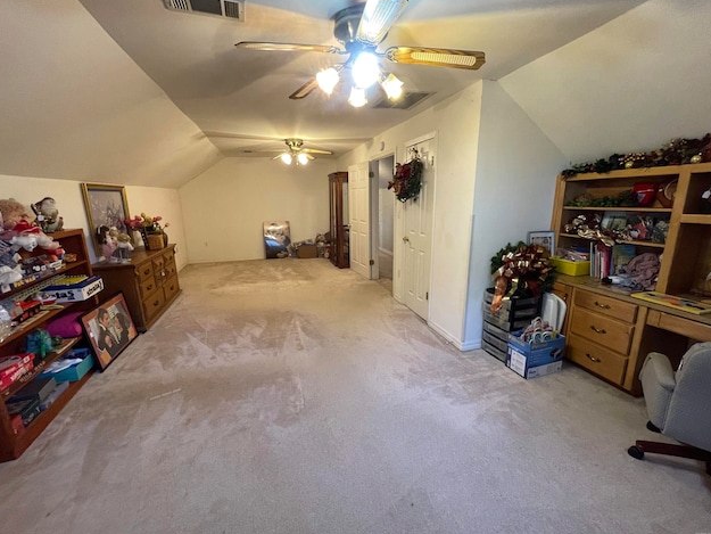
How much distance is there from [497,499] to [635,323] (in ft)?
5.15

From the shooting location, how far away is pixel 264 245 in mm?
6949

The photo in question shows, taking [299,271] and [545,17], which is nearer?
[545,17]

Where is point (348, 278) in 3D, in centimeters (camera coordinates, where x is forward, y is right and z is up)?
(535, -12, -20)

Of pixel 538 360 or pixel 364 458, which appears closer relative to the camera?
pixel 364 458

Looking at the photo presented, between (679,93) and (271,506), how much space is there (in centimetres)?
323

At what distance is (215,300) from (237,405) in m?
2.48

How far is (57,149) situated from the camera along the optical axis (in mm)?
2282

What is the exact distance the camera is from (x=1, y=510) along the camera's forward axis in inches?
56.0

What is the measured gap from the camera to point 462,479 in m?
1.56

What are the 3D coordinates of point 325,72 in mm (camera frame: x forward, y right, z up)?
(1473, -146, 961)

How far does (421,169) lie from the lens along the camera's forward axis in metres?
3.30

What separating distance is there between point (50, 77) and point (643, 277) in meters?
4.10

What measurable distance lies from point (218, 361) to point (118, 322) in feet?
3.64

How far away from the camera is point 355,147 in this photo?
5408 millimetres

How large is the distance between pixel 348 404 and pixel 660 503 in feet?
5.41

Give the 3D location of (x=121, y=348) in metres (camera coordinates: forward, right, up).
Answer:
(2.81, -2.19, -0.76)

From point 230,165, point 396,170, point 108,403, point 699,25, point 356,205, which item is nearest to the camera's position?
point 699,25

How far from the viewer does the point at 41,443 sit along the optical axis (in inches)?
71.0

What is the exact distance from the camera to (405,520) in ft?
4.50

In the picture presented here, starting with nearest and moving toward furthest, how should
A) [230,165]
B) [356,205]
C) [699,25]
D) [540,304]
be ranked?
1. [699,25]
2. [540,304]
3. [356,205]
4. [230,165]

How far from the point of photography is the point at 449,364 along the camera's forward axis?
2.60 metres

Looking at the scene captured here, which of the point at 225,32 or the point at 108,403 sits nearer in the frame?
the point at 225,32
